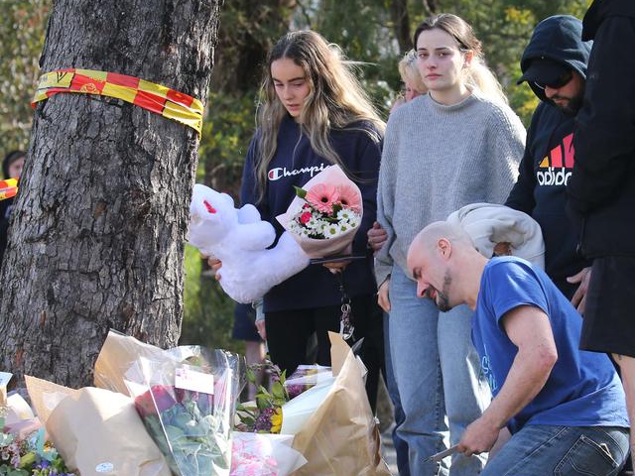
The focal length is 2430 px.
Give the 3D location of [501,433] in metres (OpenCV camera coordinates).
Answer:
(0.75, 0.80, 9.91)

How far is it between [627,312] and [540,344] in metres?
0.86

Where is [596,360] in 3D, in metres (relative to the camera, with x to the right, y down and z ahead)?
(0.98, 0.43, 8.49)

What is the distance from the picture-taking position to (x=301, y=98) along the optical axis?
35.6 feet

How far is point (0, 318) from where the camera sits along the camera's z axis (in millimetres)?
9015

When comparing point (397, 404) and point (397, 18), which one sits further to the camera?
point (397, 18)

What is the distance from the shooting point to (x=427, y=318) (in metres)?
9.83

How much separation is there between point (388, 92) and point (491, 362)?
11611 mm

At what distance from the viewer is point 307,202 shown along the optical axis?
1010 centimetres

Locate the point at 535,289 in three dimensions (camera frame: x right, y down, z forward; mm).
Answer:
(710, 167, 7924)

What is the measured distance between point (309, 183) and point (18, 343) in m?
1.85

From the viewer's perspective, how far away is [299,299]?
1062 cm

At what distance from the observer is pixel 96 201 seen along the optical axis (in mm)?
8824

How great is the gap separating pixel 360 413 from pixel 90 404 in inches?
47.3

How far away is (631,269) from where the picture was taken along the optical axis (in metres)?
6.93

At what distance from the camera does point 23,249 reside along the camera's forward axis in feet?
29.3

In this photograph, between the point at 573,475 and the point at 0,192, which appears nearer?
the point at 573,475

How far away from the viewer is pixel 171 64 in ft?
29.8

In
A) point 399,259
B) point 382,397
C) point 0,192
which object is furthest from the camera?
point 382,397

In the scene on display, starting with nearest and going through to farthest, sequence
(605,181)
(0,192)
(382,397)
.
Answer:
1. (605,181)
2. (0,192)
3. (382,397)

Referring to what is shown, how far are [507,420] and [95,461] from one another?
1472 millimetres

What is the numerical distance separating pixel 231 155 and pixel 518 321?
11.7m
